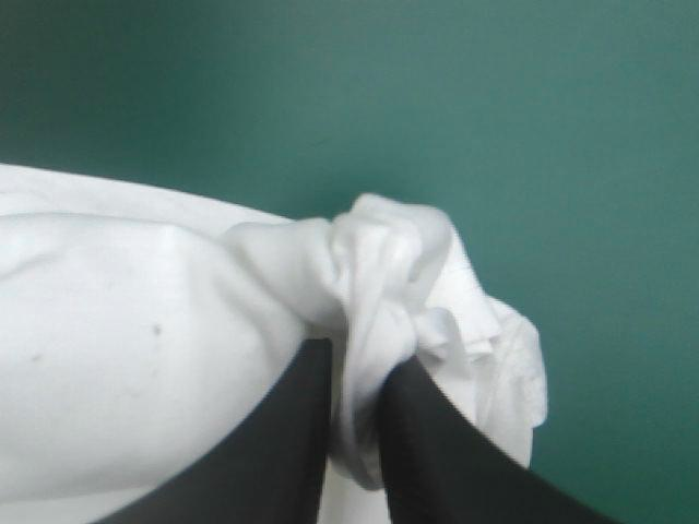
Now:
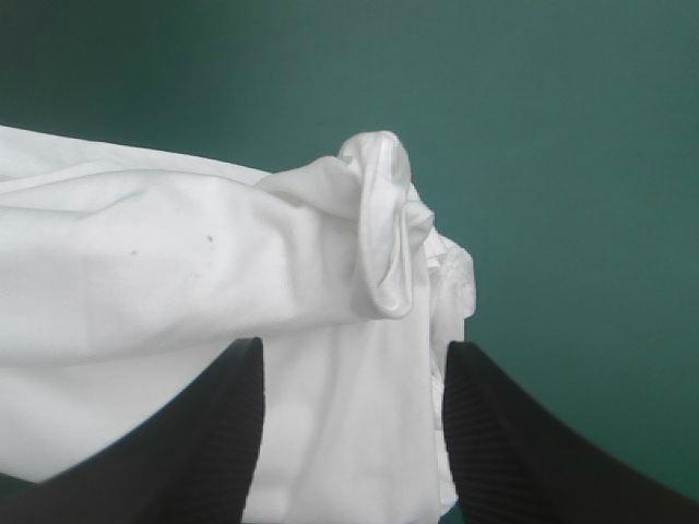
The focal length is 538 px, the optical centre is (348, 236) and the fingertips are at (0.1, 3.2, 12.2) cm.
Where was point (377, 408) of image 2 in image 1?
out of view
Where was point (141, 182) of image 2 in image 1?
[59, 239]
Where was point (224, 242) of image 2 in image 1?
[177, 337]
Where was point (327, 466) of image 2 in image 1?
out of view
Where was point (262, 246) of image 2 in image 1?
[232, 346]
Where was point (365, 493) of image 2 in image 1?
out of view
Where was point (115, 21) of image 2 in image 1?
out of view
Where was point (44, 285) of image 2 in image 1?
out of view
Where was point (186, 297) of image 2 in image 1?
[114, 429]
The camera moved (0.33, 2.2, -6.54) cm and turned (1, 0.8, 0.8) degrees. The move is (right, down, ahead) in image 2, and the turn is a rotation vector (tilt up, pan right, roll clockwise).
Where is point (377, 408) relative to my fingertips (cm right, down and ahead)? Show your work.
Match in image 1: out of view, so can't triangulate
Depth ~ 22.2 cm
Right of the camera = (x - centre x) * depth / focal length = (377 - 348) * 22.2 / 538 = 1.2 cm
Down from the camera = (y - centre y) * depth / focal length = (408 - 236) * 22.2 / 538 = 7.1 cm
From the fingertips = (right, down, depth) - fingertips = (1.2, 7.1, 22.2) - (0.1, 3.2, 12.2) = (1.1, 3.9, 10.0) cm
Between the fingers? no
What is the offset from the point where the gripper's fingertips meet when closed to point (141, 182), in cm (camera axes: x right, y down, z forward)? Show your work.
Match in image 1: (59, 239)
Lens distortion: small
Without the rotation = (59, 239) rotated by (-1, -0.8, -0.8) degrees = (49, 253)
Disparity in x = 49 - 141 = -92 px
Pixels from centre = 49 - 348 = -299 px
Depth = (focal length * move right - pixels from centre * move ahead) / disparity = (538 * 0.33 - (-299) * (-6.54)) / (-92) = (177.54 - 1955.46) / (-92) = -1777.92 / (-92) = 19.3 cm
Right of the camera = (x - centre x) * depth / focal length = (141 - 348) * 19.3 / 538 = -7.4 cm
Down from the camera = (y - centre y) * depth / focal length = (182 - 236) * 19.3 / 538 = -1.9 cm
From the fingertips = (right, down, depth) - fingertips = (-7.4, -1.9, 19.3) - (0.1, 3.2, 12.2) = (-7.5, -5.1, 7.1) cm
Between the fingers? no
